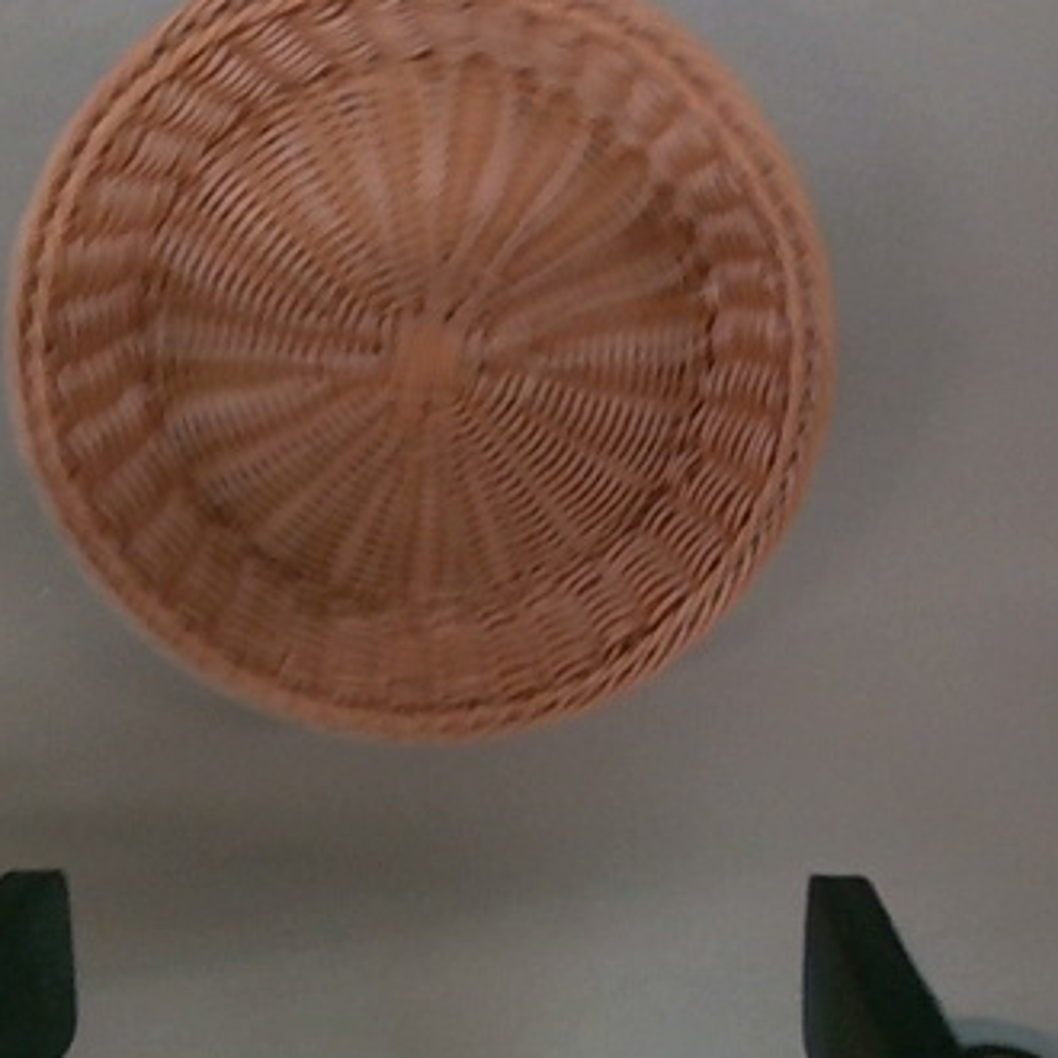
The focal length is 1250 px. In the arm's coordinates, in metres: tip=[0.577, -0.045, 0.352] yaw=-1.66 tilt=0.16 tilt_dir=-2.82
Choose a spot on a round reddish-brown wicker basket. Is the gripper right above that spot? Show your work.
Round reddish-brown wicker basket: at (421, 302)
Spot straight below the gripper: (447, 360)
Offset right in the image ≈ -0.009 m
Offset up in the image ≈ 0.023 m
Image right, in the arm's axes = (cos(yaw), sin(yaw)) = (cos(-1.66), sin(-1.66)) = (-0.089, -0.996)
Image up, in the arm's axes = (-sin(yaw), cos(yaw)) = (0.996, -0.089)
Move = offset right · image right + offset up · image up = -0.009 · (-0.089, -0.996) + 0.023 · (0.996, -0.089) = (0.024, 0.007) m
Goal = tip + move = (0.577, -0.045) + (0.024, 0.007) = (0.601, -0.038) m
Distance to move = √(0.024² + 0.007²) = 0.025 m
Lined up (within 0.02 m)? 0.025 ≥ 0.02, so no
